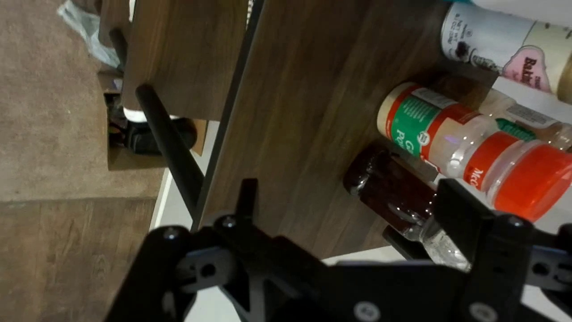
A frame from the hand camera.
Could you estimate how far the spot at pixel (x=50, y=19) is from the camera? ~103.6 cm
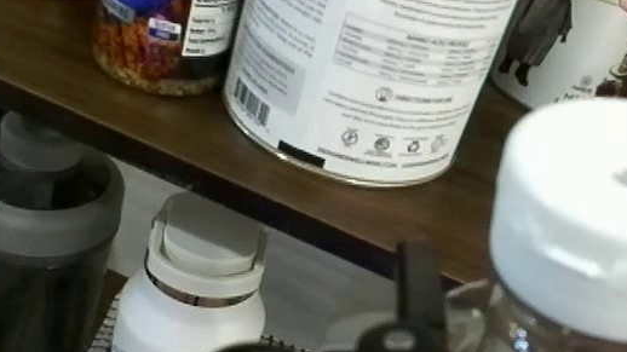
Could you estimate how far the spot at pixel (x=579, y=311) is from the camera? ~12.9 cm
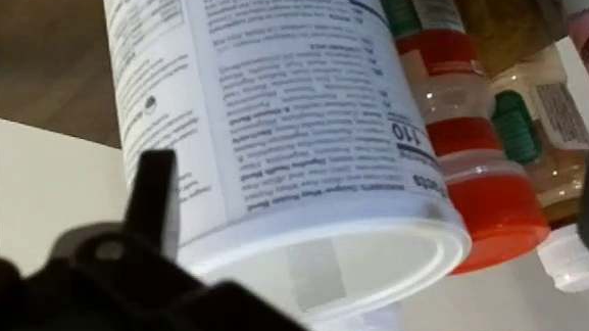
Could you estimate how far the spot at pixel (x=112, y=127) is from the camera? ~40.5 cm
